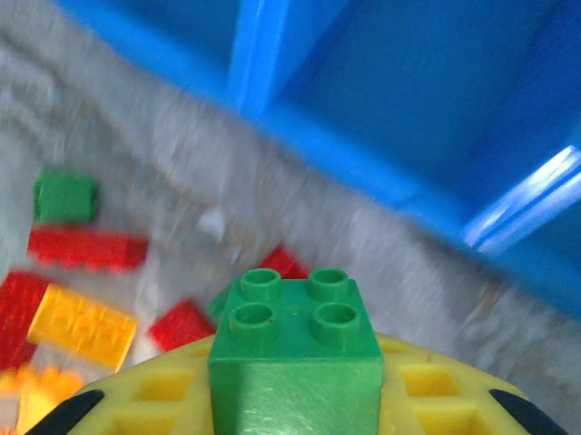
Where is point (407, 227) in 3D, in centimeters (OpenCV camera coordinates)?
(8.2, 0.6, 25.2)

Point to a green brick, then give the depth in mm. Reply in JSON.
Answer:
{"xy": [295, 336], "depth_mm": 70}

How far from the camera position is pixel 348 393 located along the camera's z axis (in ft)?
0.21

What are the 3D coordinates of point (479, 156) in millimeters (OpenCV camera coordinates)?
(125, -41, 233)

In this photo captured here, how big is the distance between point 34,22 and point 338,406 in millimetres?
354

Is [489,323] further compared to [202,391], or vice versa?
[489,323]

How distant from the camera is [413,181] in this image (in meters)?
0.20

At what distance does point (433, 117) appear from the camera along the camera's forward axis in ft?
0.84

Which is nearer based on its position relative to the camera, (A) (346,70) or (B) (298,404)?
(B) (298,404)

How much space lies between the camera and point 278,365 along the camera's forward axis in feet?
0.21

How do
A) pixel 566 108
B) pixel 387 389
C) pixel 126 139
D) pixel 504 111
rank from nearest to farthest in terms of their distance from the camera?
pixel 387 389
pixel 566 108
pixel 504 111
pixel 126 139

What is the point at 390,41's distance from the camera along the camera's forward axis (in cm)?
26.5

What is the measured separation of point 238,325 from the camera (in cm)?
6.7

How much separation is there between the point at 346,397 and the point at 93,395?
45 millimetres

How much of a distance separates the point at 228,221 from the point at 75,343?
12.6 centimetres

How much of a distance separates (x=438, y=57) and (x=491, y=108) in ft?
0.18

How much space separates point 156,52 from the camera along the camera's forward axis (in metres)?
0.21

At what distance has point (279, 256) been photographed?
0.23m
